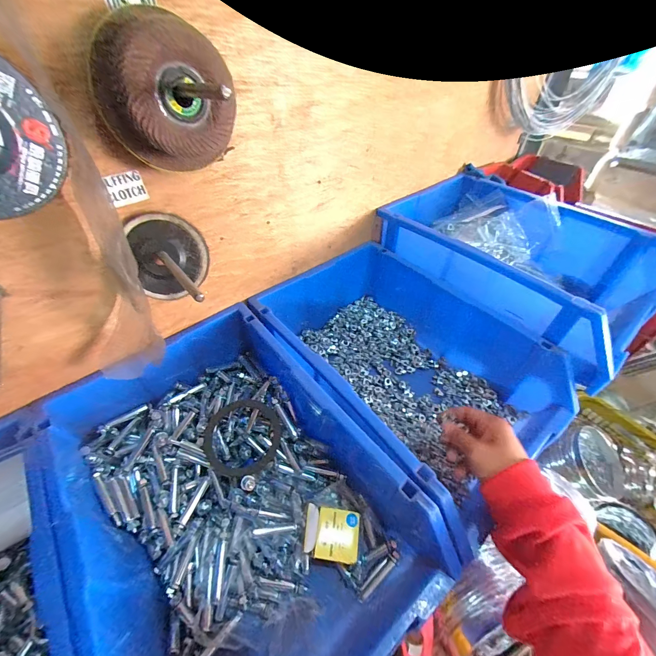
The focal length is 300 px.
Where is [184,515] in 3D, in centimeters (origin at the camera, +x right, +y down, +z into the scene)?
(-18.4, 23.9, 39.0)

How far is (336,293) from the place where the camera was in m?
0.641

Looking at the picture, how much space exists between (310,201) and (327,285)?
6.90 inches

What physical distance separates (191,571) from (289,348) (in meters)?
0.295

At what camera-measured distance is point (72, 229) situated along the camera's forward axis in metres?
0.304

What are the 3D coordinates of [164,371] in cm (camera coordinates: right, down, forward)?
(-24.5, 6.5, 45.5)

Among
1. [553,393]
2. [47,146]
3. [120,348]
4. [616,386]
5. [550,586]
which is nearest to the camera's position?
[47,146]

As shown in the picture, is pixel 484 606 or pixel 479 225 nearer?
pixel 484 606

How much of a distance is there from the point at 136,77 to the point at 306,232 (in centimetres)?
30.1

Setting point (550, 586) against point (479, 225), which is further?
point (479, 225)

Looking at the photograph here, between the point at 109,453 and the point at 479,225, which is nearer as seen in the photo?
the point at 109,453

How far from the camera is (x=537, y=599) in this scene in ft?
0.909

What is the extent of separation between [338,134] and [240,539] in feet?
1.871

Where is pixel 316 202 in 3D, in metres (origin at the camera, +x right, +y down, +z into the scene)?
(-0.020, -0.202, 0.486)

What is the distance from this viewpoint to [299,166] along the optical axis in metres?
0.432

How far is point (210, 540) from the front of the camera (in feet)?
1.291

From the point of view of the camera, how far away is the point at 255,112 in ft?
1.173

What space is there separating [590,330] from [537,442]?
165 mm

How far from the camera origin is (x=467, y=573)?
434 mm

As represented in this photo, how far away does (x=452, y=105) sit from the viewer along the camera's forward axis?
1.861 ft

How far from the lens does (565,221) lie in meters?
0.582

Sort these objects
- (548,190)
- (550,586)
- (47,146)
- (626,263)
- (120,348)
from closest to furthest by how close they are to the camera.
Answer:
(47,146) → (550,586) → (120,348) → (626,263) → (548,190)

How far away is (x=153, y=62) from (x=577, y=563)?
545 mm
